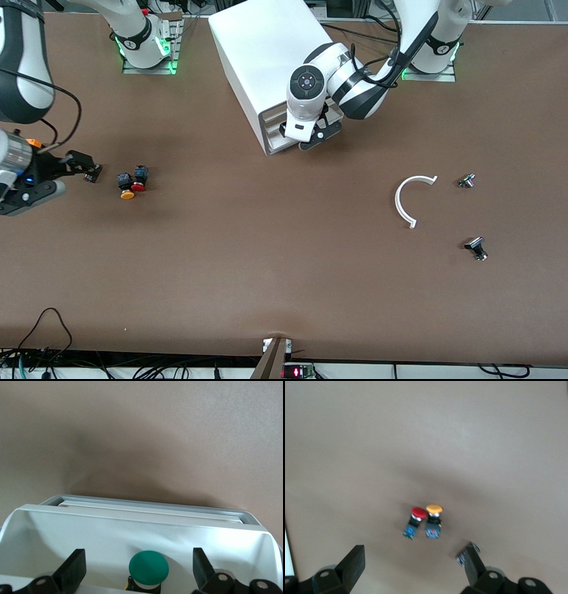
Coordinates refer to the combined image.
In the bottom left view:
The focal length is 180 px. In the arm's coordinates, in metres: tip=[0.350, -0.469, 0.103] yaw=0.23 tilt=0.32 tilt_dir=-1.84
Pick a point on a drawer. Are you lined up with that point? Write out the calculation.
Drawer: pixel (141, 533)
Going straight down, the gripper lands at: (144, 539)
Error right in the image ≈ -0.003 m
Error up in the image ≈ 0.007 m
Image right, in the arm's axes = (cos(yaw), sin(yaw)) = (cos(0.23), sin(0.23)) = (0.974, 0.228)
Image up, in the arm's axes = (-sin(yaw), cos(yaw)) = (-0.228, 0.974)
Move = error right × image right + error up × image up = -0.003 × (0.974, 0.228) + 0.007 × (-0.228, 0.974) = (-0.005, 0.006) m
Target = tip + move = (0.350, -0.469) + (-0.005, 0.006) = (0.345, -0.463) m
Length of the move = √((-0.005)² + 0.006²) = 0.008 m
Lined up (within 0.02 m)? 0.008 < 0.02, so yes
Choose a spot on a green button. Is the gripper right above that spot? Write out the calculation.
Green button: pixel (149, 568)
Going straight down, the gripper lands at: (144, 539)
Error right in the image ≈ 0.007 m
Error up in the image ≈ -0.017 m
Image right, in the arm's axes = (cos(yaw), sin(yaw)) = (cos(0.23), sin(0.23)) = (0.974, 0.228)
Image up, in the arm's axes = (-sin(yaw), cos(yaw)) = (-0.228, 0.974)
Move = error right × image right + error up × image up = 0.007 × (0.974, 0.228) + (-0.017) × (-0.228, 0.974) = (0.011, -0.015) m
Target = tip + move = (0.350, -0.469) + (0.011, -0.015) = (0.361, -0.484) m
Length of the move = √(0.011² + (-0.015)²) = 0.019 m
Lined up (within 0.02 m)? 0.019 < 0.02, so yes
